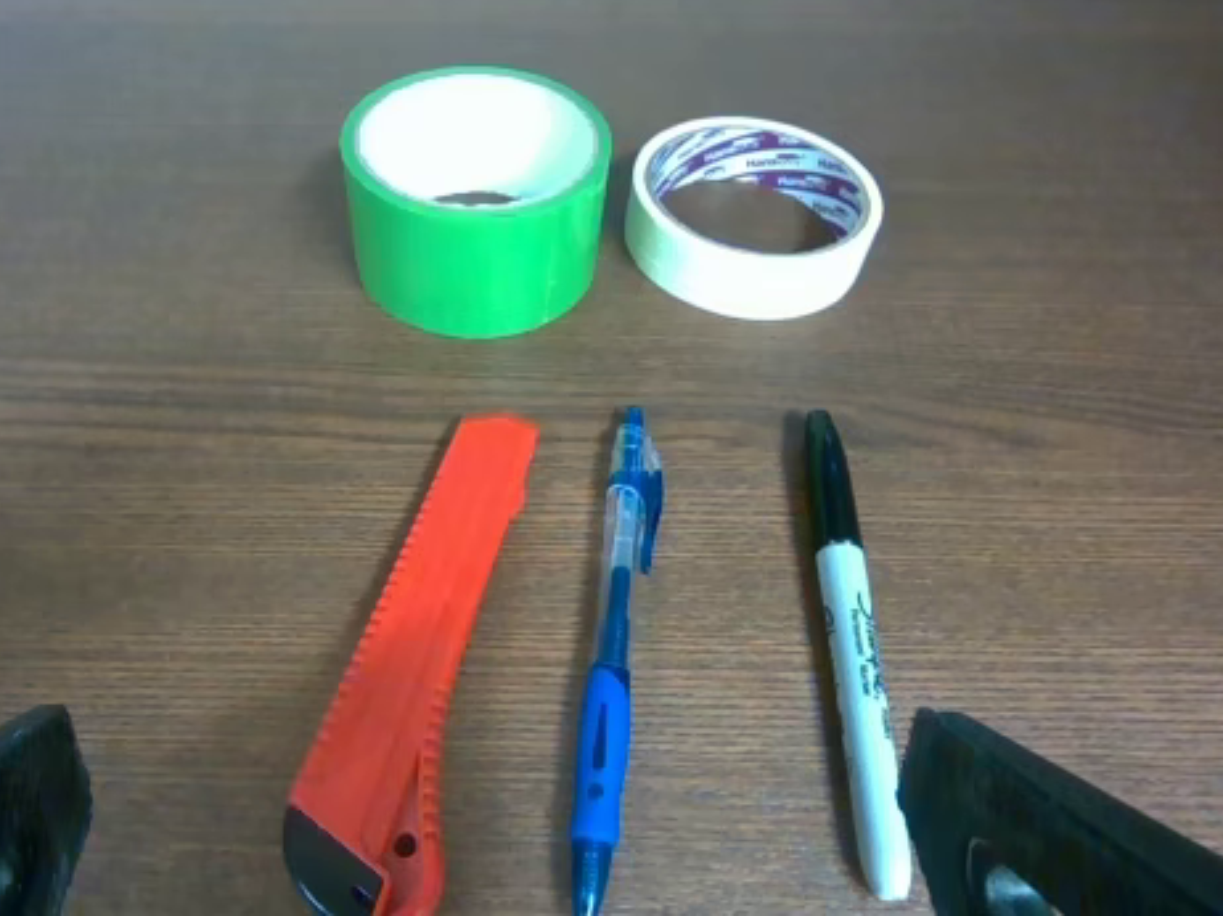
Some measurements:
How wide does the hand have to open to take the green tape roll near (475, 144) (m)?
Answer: 0.080 m or so.
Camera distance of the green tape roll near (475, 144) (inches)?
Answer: About 12.9 in.
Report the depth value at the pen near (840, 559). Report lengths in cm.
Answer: Its depth is about 23.0 cm.
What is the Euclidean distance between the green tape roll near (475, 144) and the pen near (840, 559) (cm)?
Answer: It comes to 20.1 cm.
